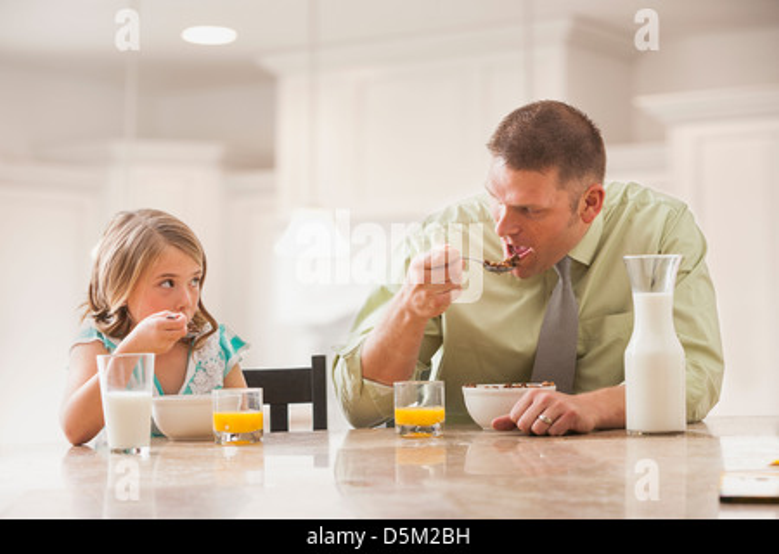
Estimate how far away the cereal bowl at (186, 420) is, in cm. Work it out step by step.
Edges: (152, 417), (212, 417)
True size ~ 8.7 cm
Size in pixels = 212 - 152 = 60 px
Focal length ~ 1060 px
Depth = focal length * true size / size in pixels = 1060 * 8.7 / 60 = 153.7 cm
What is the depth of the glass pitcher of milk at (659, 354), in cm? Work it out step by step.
Edges: (651, 254), (657, 433)
True size ~ 25.1 cm
Size in pixels = sqrt((657 - 651)**2 + (433 - 254)**2) = 179 px
Depth = focal length * true size / size in pixels = 1060 * 25.1 / 179 = 148.6 cm
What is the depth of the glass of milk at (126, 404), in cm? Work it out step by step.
Edges: (127, 353), (127, 453)
True size ~ 13.3 cm
Size in pixels = 453 - 353 = 100 px
Depth = focal length * true size / size in pixels = 1060 * 13.3 / 100 = 141.0 cm
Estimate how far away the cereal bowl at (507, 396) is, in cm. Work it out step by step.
Edges: (462, 392), (556, 389)
True size ~ 14.1 cm
Size in pixels = sqrt((556 - 462)**2 + (392 - 389)**2) = 94 px
Depth = focal length * true size / size in pixels = 1060 * 14.1 / 94 = 159.0 cm
